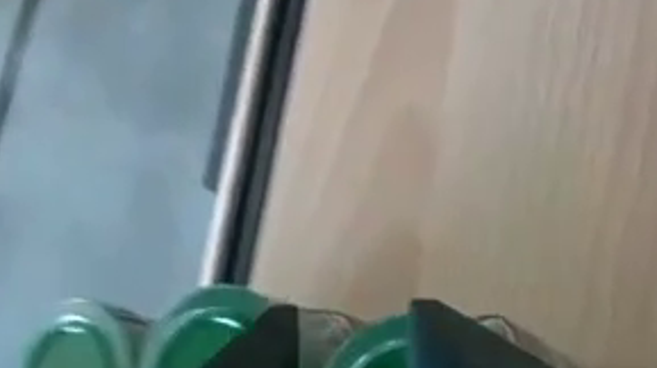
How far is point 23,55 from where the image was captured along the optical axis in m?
1.873

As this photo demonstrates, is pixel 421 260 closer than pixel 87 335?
No

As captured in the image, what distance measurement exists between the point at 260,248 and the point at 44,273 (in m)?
1.426

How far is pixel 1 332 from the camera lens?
62.48 inches

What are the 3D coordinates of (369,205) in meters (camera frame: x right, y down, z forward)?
(0.015, 0.008, 0.276)

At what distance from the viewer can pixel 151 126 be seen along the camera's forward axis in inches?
61.38

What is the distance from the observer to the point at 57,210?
162.1 centimetres

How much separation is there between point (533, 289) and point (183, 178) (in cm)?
127.3

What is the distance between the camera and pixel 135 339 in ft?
0.573

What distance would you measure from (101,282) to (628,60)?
138.2 cm

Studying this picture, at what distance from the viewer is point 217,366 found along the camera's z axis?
7.9 centimetres

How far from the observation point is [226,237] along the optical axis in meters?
0.335

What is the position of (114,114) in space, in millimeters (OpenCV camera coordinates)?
(-479, -155, 1625)

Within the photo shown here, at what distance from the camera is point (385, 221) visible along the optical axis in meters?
0.271

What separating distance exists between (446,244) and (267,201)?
80 mm

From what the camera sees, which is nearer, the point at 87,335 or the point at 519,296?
the point at 87,335

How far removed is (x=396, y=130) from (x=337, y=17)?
0.063 metres

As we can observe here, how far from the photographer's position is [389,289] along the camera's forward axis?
10.30 inches

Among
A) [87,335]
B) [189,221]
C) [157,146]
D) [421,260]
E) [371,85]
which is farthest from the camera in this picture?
[157,146]

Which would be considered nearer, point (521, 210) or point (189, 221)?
point (521, 210)

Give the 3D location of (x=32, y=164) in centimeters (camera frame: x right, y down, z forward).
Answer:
(-70.4, -4.6, 171.3)

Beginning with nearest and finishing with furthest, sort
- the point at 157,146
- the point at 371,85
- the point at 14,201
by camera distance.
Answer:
the point at 371,85 < the point at 157,146 < the point at 14,201

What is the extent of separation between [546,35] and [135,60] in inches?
59.03
